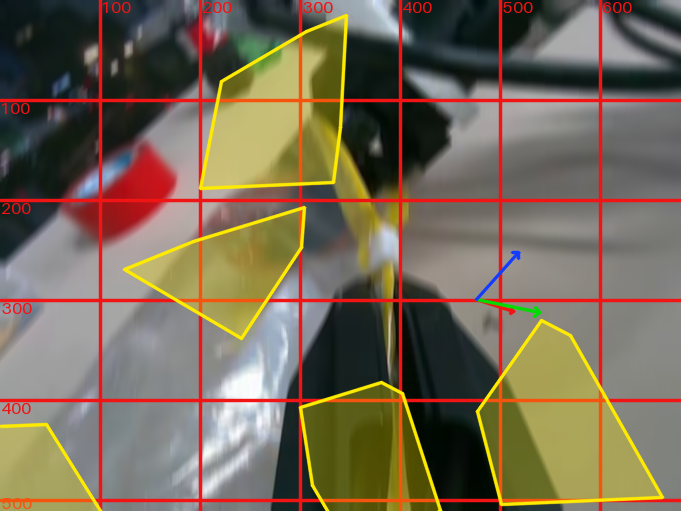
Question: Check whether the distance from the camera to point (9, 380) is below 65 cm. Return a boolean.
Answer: true

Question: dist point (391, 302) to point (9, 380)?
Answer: 34.4 cm

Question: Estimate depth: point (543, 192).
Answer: 19.1 cm

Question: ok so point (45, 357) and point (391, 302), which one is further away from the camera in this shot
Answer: point (45, 357)

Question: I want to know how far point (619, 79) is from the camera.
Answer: 9.9 cm

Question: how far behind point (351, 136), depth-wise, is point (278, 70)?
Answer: 38.6 cm

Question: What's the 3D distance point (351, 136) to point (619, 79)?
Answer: 8.1 cm

